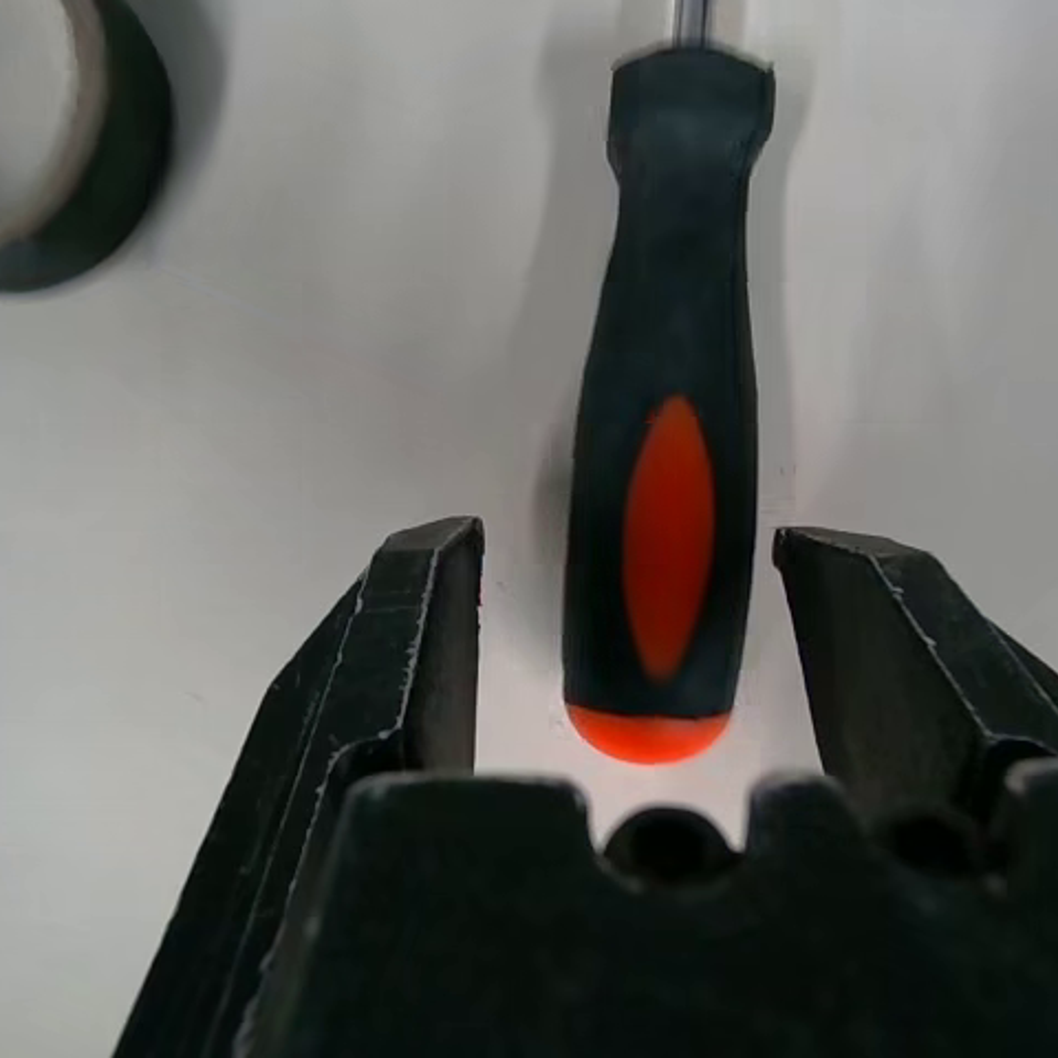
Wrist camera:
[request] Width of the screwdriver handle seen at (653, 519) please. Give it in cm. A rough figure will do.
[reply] About 2 cm.
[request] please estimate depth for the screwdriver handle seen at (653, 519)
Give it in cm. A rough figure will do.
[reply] 11 cm, roughly.
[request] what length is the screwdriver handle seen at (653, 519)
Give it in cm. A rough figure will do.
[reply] About 9 cm, I think.
